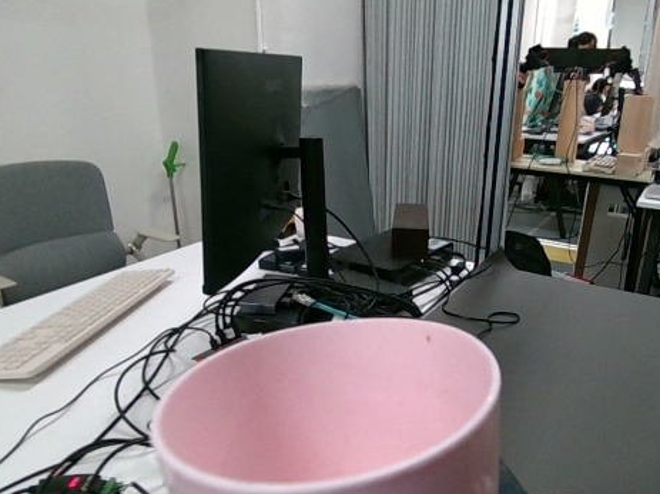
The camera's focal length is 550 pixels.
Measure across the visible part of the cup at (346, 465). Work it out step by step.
True span: about 6.0 cm
Edges: (160, 465), (498, 465)
Apparent span = 498 - 160 = 338 px
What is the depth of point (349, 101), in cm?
253.9
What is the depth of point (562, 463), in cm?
66.4
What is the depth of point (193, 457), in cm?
11.0
